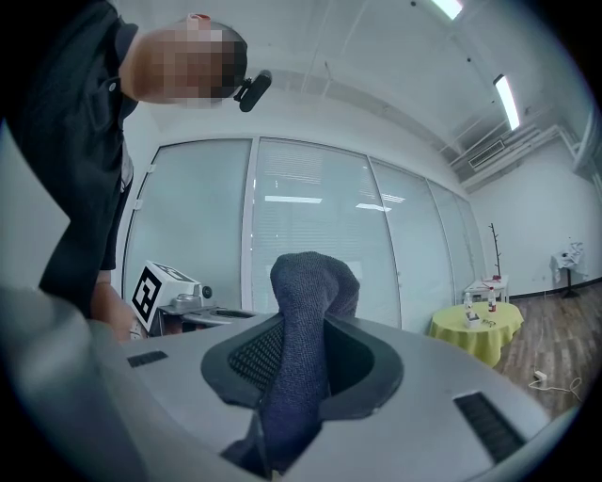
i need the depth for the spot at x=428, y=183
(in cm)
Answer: About 147.6 cm.
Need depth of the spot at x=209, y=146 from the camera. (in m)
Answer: About 0.909 m.
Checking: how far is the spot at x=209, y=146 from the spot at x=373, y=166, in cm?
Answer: About 154.2 cm.
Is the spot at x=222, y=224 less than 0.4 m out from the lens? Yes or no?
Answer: No.
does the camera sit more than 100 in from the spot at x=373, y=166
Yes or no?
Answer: No.
